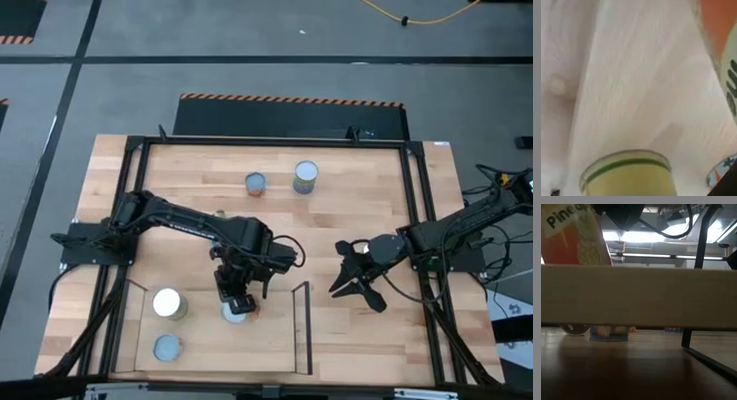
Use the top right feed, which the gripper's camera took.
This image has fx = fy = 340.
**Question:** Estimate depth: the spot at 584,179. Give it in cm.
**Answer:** approx. 24 cm

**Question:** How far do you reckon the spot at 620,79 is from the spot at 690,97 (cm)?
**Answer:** approx. 5 cm

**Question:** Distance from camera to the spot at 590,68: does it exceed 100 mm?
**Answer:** yes

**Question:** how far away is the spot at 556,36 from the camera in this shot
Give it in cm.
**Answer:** approx. 22 cm

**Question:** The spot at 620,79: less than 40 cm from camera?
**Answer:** yes

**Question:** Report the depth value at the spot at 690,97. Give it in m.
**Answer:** approx. 0.21 m

